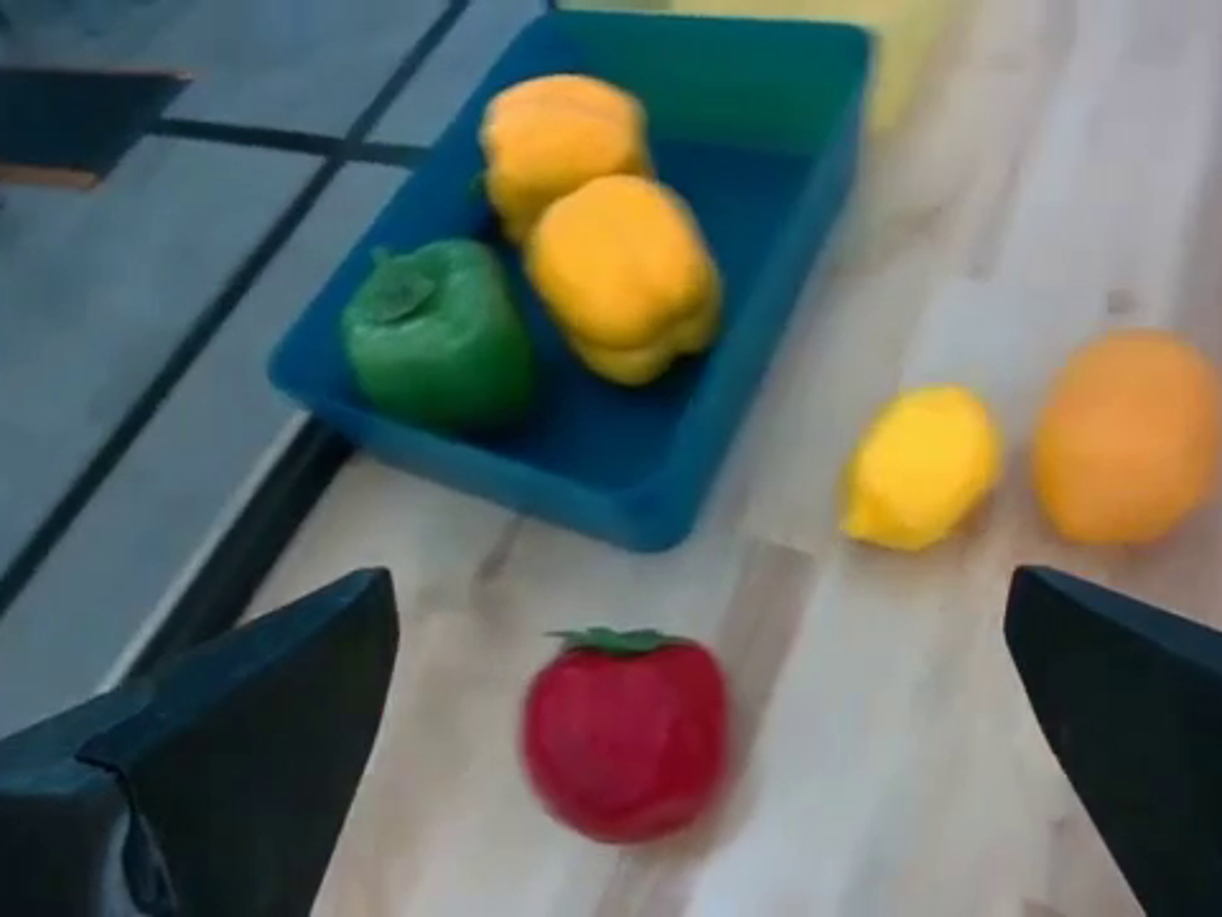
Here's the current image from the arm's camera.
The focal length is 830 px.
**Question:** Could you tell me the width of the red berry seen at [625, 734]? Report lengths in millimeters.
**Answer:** around 62mm

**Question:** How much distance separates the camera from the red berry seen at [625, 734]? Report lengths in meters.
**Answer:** around 0.235m

